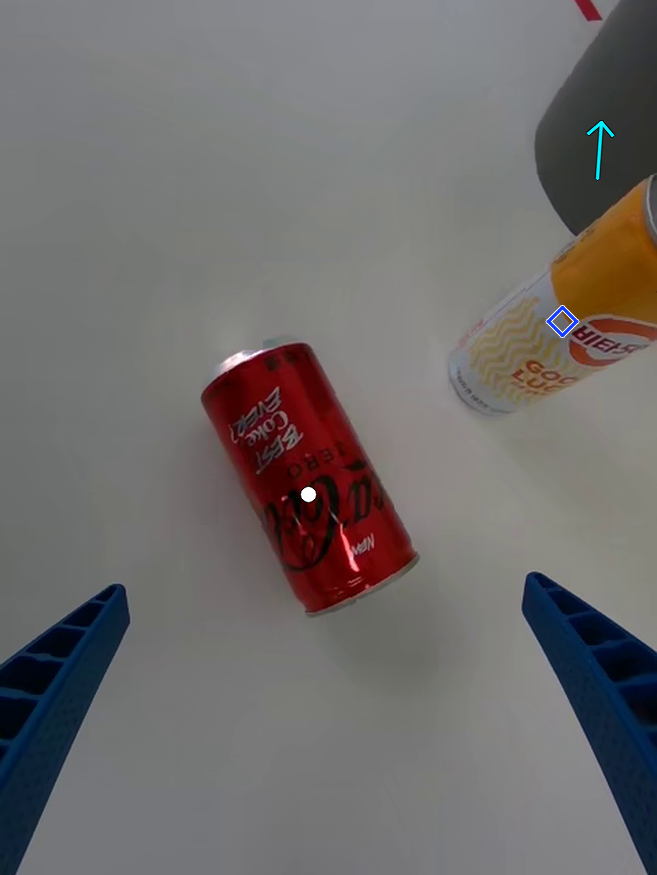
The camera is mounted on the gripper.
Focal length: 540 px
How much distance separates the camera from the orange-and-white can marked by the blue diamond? Approximately 211 mm.
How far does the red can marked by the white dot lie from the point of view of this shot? Approximately 200 mm.
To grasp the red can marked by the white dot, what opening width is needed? Approximately 49 mm.
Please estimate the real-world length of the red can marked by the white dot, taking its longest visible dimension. Approximately 102 mm.
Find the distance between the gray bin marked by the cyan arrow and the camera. Approximately 309 mm.
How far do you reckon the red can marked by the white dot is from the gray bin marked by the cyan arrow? Approximately 286 mm.
